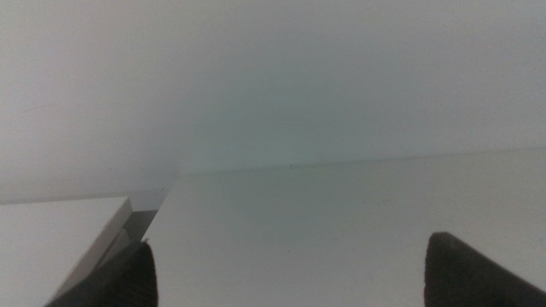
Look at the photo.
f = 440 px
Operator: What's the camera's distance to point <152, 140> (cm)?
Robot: Around 66.1cm.
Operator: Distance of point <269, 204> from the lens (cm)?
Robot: Around 56.7cm.
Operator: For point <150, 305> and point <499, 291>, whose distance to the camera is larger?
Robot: Point <150, 305>.
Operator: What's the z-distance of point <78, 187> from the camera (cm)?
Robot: Around 70.0cm.
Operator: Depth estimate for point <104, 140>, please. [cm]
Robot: Around 66.4cm.
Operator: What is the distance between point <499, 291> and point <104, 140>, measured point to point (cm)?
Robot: Around 65.2cm.
